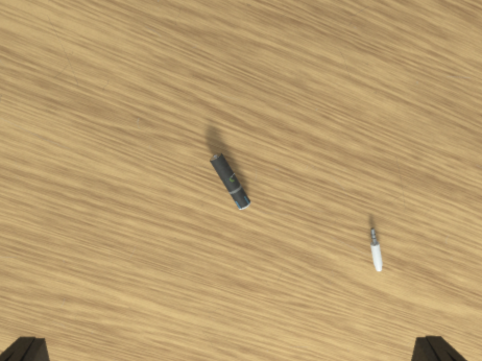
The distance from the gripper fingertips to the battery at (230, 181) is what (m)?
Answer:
Around 0.206 m to the battery at (230, 181).
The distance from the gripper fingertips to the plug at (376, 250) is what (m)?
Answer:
Around 0.258 m to the plug at (376, 250).
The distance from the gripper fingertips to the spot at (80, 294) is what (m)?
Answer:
Around 0.286 m to the spot at (80, 294).
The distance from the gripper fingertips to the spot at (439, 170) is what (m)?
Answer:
Around 0.266 m to the spot at (439, 170).
